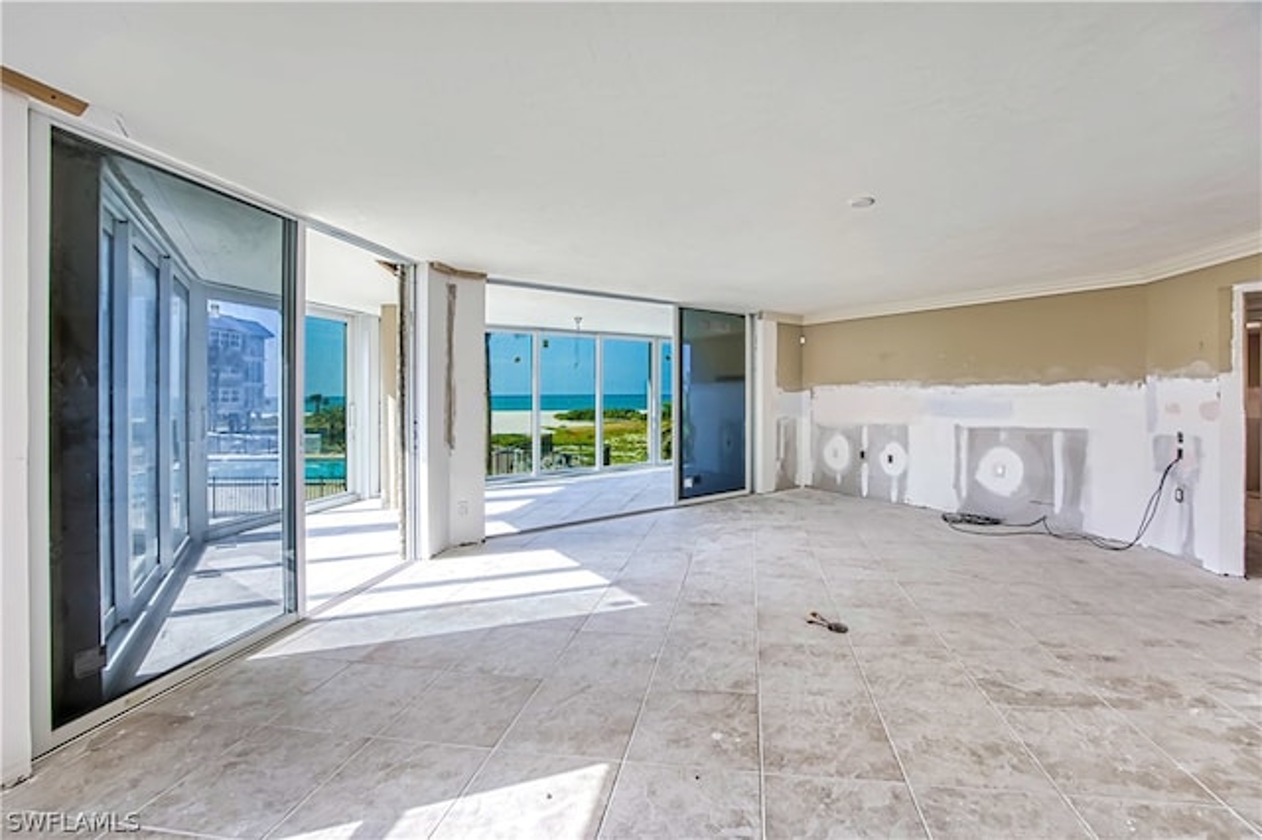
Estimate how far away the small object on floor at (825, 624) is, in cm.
307.4
